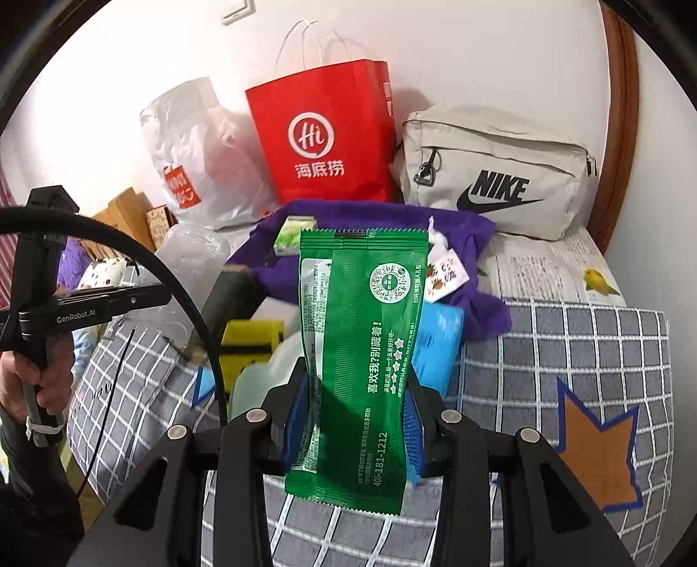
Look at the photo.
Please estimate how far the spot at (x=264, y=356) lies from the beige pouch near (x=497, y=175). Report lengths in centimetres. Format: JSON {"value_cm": 39.3}
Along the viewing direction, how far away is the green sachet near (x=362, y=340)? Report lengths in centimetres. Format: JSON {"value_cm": 10.1}
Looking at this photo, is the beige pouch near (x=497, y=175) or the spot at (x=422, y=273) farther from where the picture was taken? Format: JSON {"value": "beige pouch near (x=497, y=175)"}
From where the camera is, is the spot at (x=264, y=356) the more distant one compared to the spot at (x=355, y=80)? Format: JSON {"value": false}
